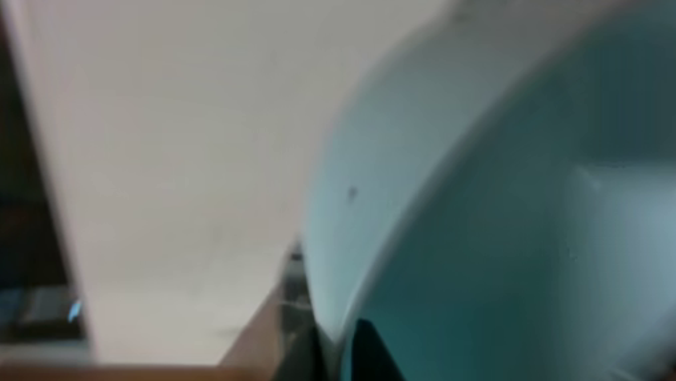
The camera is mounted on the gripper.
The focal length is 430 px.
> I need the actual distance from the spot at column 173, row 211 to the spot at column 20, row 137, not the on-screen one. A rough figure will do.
about 130 cm
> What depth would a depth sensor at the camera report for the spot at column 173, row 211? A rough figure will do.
about 60 cm
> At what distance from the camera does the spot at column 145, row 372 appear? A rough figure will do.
about 129 cm
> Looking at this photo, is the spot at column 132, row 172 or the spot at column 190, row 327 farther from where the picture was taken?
the spot at column 190, row 327
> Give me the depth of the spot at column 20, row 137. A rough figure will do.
about 151 cm
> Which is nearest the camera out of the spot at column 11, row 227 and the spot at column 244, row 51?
the spot at column 244, row 51
